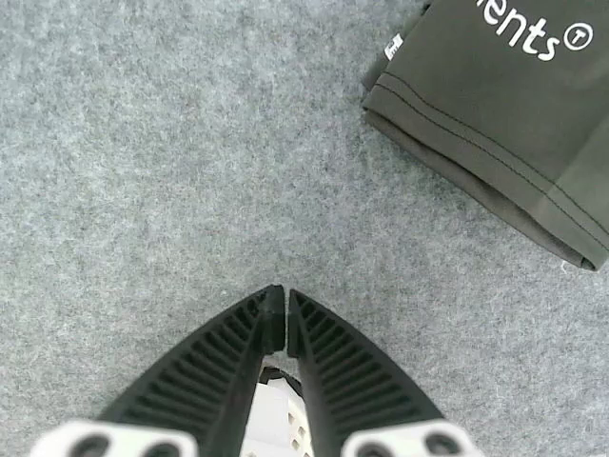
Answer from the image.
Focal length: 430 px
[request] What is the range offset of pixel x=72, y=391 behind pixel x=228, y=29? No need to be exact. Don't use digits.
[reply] Four centimetres
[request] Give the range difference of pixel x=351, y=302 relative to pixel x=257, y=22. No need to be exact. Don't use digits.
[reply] Three centimetres
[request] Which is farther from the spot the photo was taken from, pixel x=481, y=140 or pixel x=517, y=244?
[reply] Pixel x=517, y=244
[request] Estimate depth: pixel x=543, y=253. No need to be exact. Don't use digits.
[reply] Twenty-four centimetres
